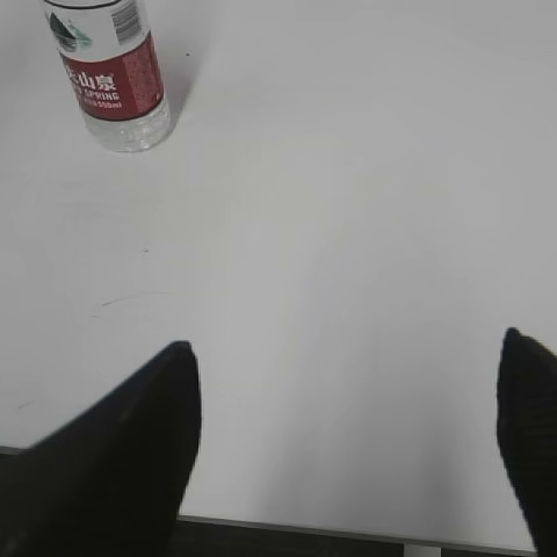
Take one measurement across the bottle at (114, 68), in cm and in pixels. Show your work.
Real span ≈ 6.2 cm
Edge pixels: (70, 83), (155, 55)
Span in pixels = √((155 - 70)² + (83 - 55)²) = 89 px
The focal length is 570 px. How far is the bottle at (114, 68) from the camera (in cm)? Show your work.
Distance = focal length · real span / span in pixels = 570 · 6.2 / 89 = 39.7 cm
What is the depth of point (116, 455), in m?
0.080
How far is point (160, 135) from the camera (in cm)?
45.5
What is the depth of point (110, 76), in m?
0.391
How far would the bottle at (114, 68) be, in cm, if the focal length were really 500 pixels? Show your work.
Distance = focal length · real span / span in pixels = 500 · 6.2 / 89 = 34.8 cm
